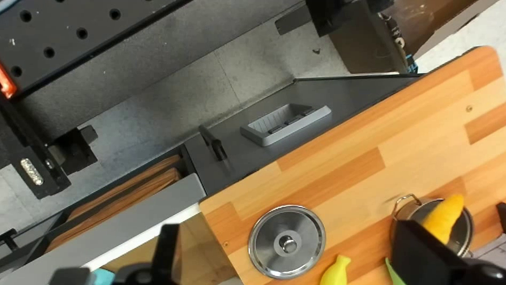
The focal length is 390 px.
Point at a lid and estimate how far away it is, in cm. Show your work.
Position in the image: (287, 241)
Edge pixels: (248, 242), (325, 242)
Apparent size = 325 - 248 = 77 px
Real size ≈ 9.3 cm
Depth = focal length × real size / apparent size = 390 × 9.3 / 77 = 47.1 cm
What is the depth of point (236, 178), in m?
0.462
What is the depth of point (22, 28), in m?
0.240
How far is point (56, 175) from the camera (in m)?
0.241
